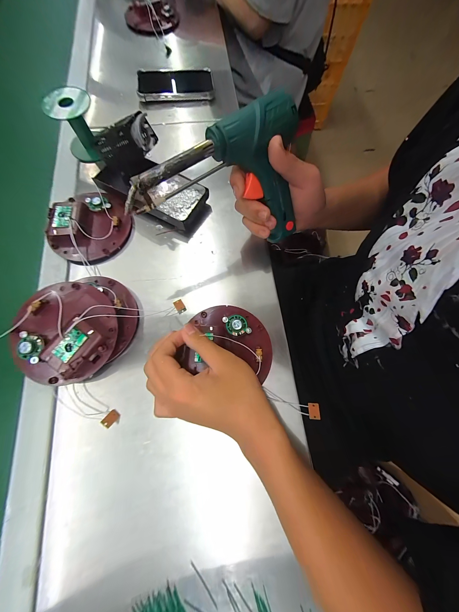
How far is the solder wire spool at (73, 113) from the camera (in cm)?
34.8
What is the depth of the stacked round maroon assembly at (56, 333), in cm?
25.4
